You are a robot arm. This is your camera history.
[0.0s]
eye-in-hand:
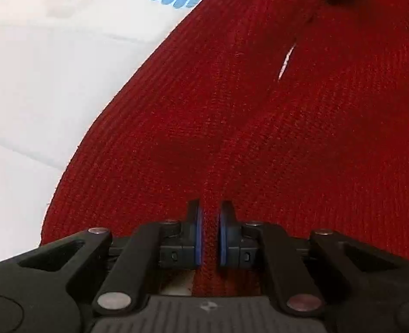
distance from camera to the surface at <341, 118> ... 17.8 centimetres.
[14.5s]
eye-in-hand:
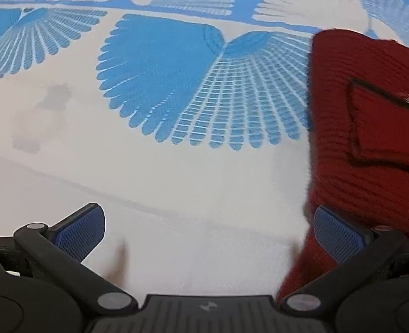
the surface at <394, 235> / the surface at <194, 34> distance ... 29.0 centimetres.
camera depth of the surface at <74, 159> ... 25.3 centimetres.
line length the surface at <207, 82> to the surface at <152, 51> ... 7.4 centimetres.
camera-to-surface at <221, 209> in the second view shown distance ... 22.3 centimetres.
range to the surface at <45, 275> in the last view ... 7.5 centimetres.
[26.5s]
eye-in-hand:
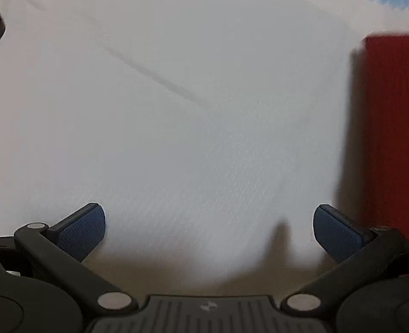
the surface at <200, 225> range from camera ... 19.9 centimetres.
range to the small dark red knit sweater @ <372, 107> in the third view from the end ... 18.2 centimetres.
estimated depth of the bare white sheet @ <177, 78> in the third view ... 22.3 centimetres.
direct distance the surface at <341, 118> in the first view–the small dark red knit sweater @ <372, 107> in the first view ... 2.6 centimetres.
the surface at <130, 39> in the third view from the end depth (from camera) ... 27.7 centimetres.
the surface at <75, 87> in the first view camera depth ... 25.4 centimetres.
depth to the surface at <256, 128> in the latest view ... 22.0 centimetres.
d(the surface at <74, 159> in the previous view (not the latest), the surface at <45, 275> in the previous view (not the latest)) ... 19.2 centimetres.
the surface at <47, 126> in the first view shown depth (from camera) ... 23.9 centimetres.
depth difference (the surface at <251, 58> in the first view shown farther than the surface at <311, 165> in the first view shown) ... 3.2 centimetres.
